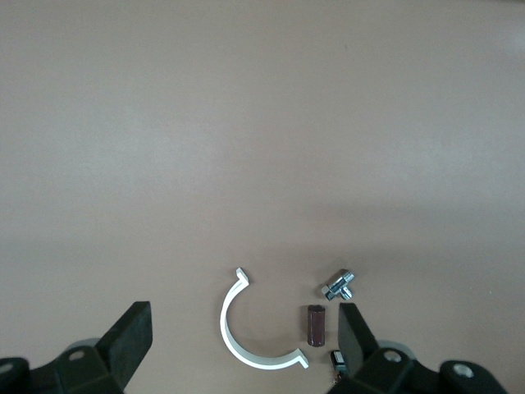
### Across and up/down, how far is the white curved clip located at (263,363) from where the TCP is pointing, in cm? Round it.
Go 1 cm right and 24 cm down.

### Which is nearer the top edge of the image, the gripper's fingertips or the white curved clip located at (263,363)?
The gripper's fingertips are closer to the top edge than the white curved clip located at (263,363).

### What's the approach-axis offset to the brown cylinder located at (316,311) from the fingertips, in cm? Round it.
Roughly 34 cm ahead of the tips.

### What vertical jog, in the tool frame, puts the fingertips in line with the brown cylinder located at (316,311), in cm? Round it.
You'd move 15 cm down.

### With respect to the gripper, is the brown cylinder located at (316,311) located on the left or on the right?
The brown cylinder located at (316,311)? right.

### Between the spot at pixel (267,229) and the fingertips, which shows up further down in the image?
In the image, the fingertips appear further down.

